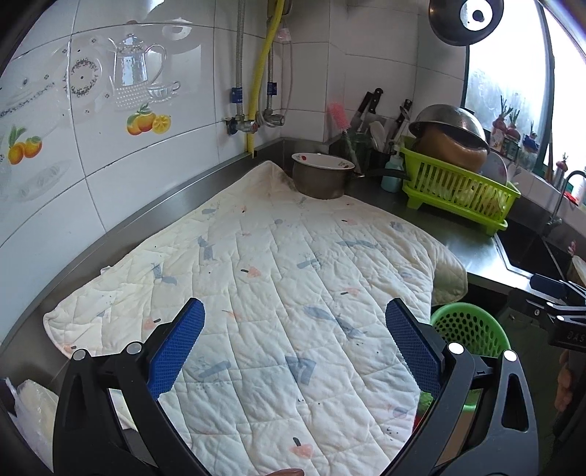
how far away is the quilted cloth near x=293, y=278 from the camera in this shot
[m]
About 0.387 meters.
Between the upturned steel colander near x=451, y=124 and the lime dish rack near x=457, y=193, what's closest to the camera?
The upturned steel colander.
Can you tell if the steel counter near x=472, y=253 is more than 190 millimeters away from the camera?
Yes.
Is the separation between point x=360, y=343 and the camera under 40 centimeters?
Yes.
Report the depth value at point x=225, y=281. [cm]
About 37.5 centimeters.
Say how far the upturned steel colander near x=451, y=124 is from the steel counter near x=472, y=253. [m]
About 0.345 meters.
